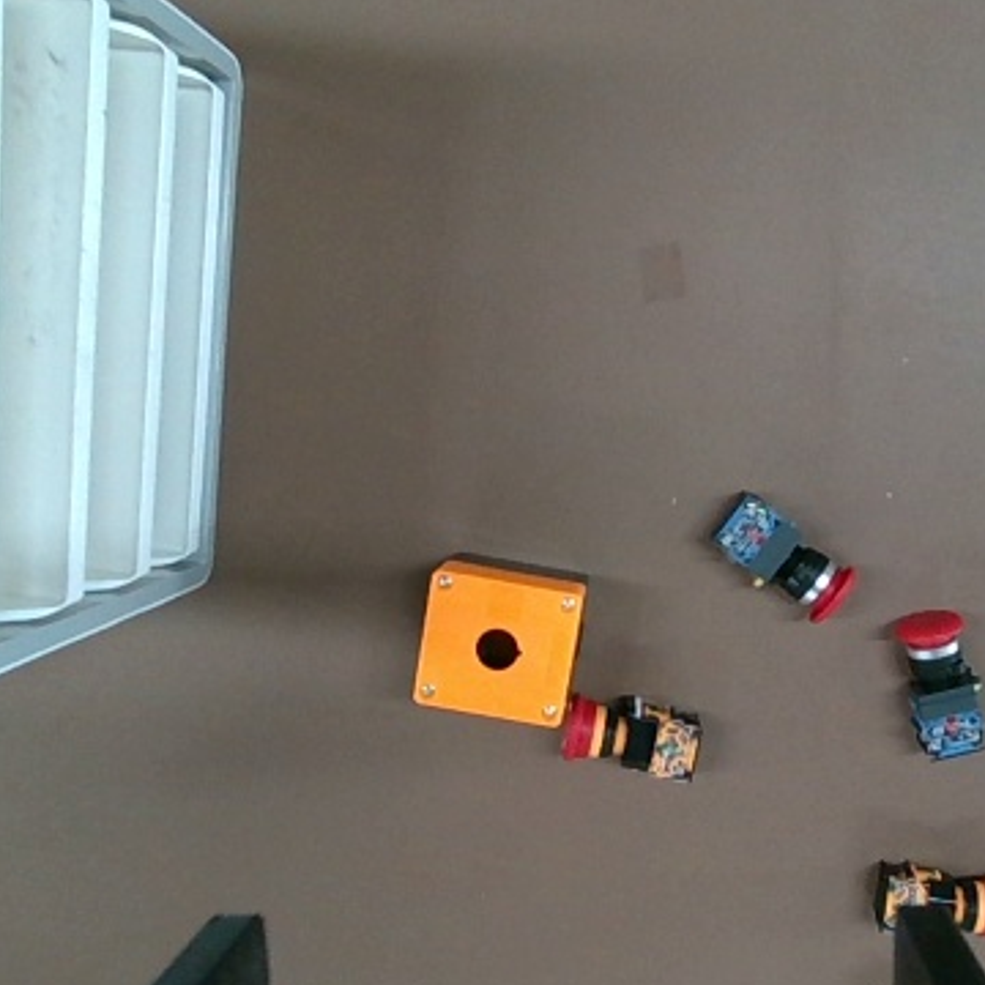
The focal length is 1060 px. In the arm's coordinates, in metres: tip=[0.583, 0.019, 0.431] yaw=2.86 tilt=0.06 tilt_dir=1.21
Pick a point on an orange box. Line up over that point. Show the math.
Orange box: pixel (502, 627)
Where the gripper would land: (640, 530)
Offset right in the picture ≈ -0.069 m
Offset up in the picture ≈ -0.041 m
Picture right, in the arm's axes = (cos(yaw), sin(yaw)) = (cos(2.86), sin(2.86)) = (-0.961, 0.278)
Picture up, in the arm's axes = (-sin(yaw), cos(yaw)) = (-0.278, -0.961)
Move = offset right * picture right + offset up * picture up = -0.069 * (-0.961, 0.278) + (-0.041) * (-0.278, -0.961) = (0.078, 0.020) m
Goal = tip + move = (0.583, 0.019) + (0.078, 0.020) = (0.661, 0.039) m
Length of the move = sqrt(0.078^2 + 0.020^2) = 0.081 m
Lined up already (within 0.02 m)? 0.081 >= 0.02, so no
